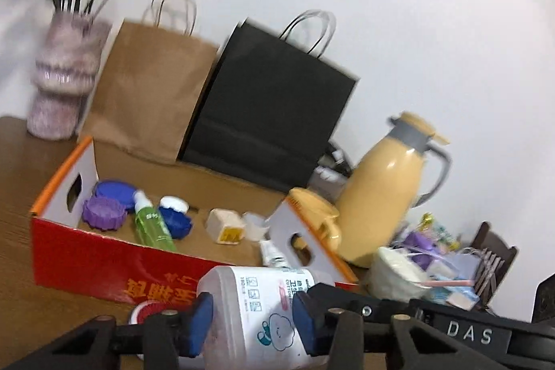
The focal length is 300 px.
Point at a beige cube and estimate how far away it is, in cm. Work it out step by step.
Pixel: (226, 227)
Endpoints: (206, 225), (245, 227)
Apparent size = sqrt((245 - 206)**2 + (227 - 225)**2) = 39 px
Actual size ~ 5.5 cm
Depth = focal length * actual size / apparent size = 300 * 5.5 / 39 = 42.3 cm
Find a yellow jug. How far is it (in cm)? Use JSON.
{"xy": [385, 191], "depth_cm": 50.6}
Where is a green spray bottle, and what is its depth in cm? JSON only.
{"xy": [152, 223], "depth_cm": 31.3}
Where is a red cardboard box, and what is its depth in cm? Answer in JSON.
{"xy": [96, 263], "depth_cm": 20.9}
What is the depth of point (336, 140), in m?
0.688
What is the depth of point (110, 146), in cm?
37.4
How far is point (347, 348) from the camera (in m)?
0.076
